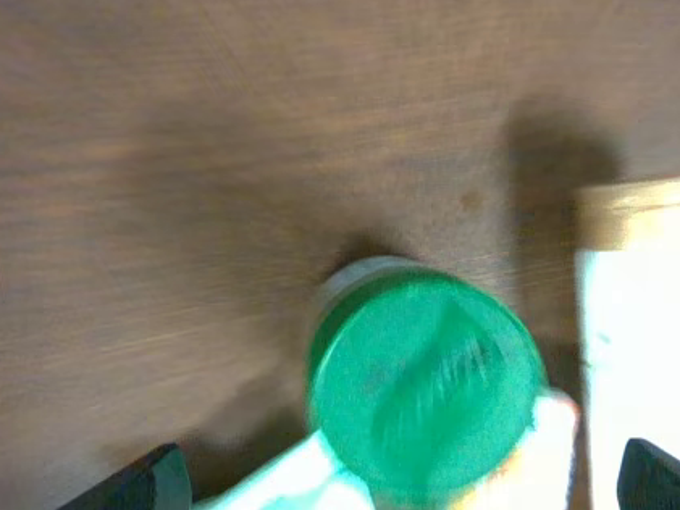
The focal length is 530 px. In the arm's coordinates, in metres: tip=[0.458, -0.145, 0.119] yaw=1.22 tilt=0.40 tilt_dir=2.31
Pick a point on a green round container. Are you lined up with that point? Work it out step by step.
Green round container: pixel (425, 362)
Spot straight below the gripper: (370, 394)
Error right in the picture ≈ 0.015 m
Error up in the picture ≈ 0.009 m
Picture right, in the arm's axes = (cos(yaw), sin(yaw)) = (cos(1.22), sin(1.22)) = (0.344, 0.939)
Picture up, in the arm's axes = (-sin(yaw), cos(yaw)) = (-0.939, 0.344)
Move = error right * picture right + error up * picture up = 0.015 * (0.344, 0.939) + 0.009 * (-0.939, 0.344) = (-0.003, 0.017) m
Target = tip + move = (0.458, -0.145) + (-0.003, 0.017) = (0.455, -0.128) m
Length of the move = sqrt((-0.003)^2 + 0.017^2) = 0.017 m
Lined up (within 0.02 m)? 0.017 < 0.02, so yes
